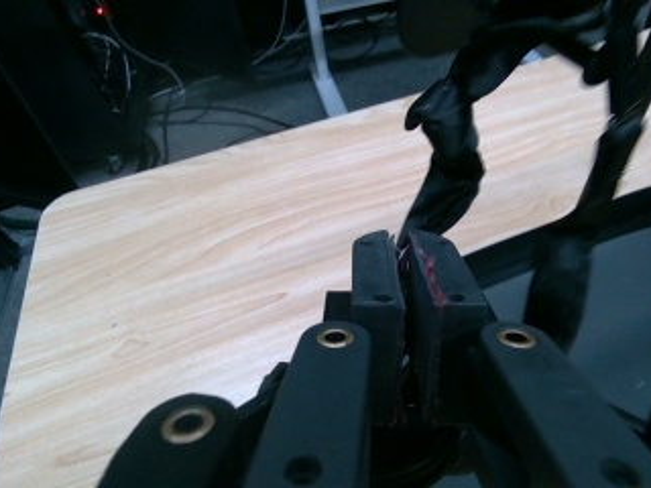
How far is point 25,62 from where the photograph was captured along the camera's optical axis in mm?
1200

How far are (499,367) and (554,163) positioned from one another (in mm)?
323

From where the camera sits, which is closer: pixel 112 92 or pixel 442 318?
pixel 442 318

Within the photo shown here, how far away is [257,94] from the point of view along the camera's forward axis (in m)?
1.648

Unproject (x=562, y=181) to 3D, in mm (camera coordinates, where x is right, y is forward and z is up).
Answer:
(179, 321, 47)

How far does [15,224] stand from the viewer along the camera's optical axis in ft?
4.182

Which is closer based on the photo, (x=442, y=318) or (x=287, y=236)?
(x=442, y=318)

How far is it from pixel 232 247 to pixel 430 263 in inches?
9.88

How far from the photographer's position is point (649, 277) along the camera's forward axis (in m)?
0.256

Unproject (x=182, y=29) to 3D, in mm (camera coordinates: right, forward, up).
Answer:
(-474, 1501, 715)

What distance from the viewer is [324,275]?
0.981 ft

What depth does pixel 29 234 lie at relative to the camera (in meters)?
1.296

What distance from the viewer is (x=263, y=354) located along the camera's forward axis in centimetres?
26.8

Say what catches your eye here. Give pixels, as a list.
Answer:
- black strap (450, 167)

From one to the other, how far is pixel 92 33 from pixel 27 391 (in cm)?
149.2

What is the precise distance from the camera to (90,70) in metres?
1.304

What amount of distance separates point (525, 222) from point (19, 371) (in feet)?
1.133

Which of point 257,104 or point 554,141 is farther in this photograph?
point 257,104
